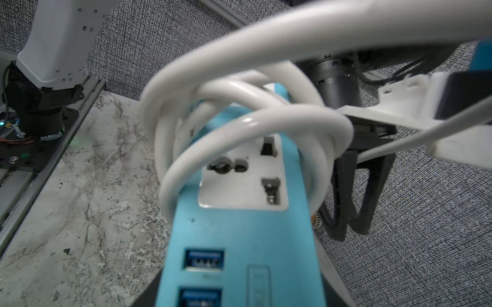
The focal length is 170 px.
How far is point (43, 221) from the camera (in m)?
0.279
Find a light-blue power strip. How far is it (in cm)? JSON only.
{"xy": [241, 258], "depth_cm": 5.8}
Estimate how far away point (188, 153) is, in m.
0.062
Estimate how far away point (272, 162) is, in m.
0.077
